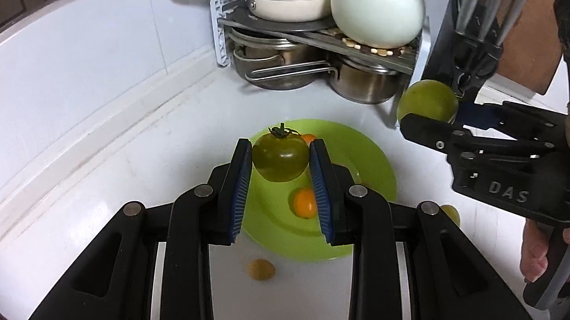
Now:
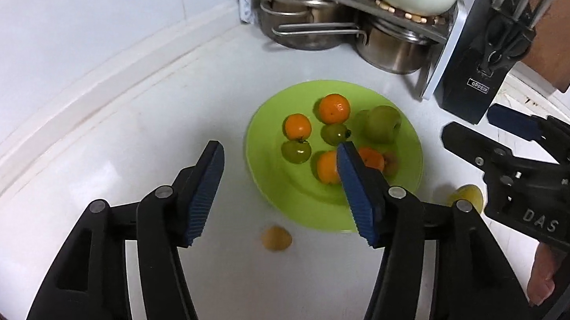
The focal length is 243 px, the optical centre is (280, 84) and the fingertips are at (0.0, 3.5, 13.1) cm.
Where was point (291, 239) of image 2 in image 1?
[274, 269]
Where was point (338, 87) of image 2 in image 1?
[314, 125]
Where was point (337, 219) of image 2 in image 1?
[315, 249]
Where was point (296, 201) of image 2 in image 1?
[276, 236]
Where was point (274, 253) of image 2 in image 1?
[260, 283]
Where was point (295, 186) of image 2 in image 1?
[275, 222]
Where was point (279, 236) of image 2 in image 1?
[262, 267]
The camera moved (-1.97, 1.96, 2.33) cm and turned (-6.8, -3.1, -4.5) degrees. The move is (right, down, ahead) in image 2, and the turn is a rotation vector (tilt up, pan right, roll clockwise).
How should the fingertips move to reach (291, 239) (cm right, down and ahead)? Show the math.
Match in image 1: (274, 269)
Lens distortion: too large to triangulate
Depth ~ 19.9 cm
Right of the camera ~ 1.0 cm
Down from the camera ~ 15.0 cm
From the fingertips = (right, down, depth) - fingertips = (1.0, 15.0, 19.9) - (0.0, 3.5, 13.1) = (1.0, 11.5, 6.8) cm
Between the fingers? no
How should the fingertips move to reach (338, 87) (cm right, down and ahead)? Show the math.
Match in image 1: (314, 125)
Lens distortion: too large to triangulate
Depth ~ 35.3 cm
Right of the camera ~ 8.6 cm
Down from the camera ~ 0.6 cm
From the fingertips = (right, down, depth) - fingertips = (8.6, 0.6, 35.3) - (0.0, 3.5, 13.1) = (8.6, -2.9, 22.2) cm
Between the fingers? no
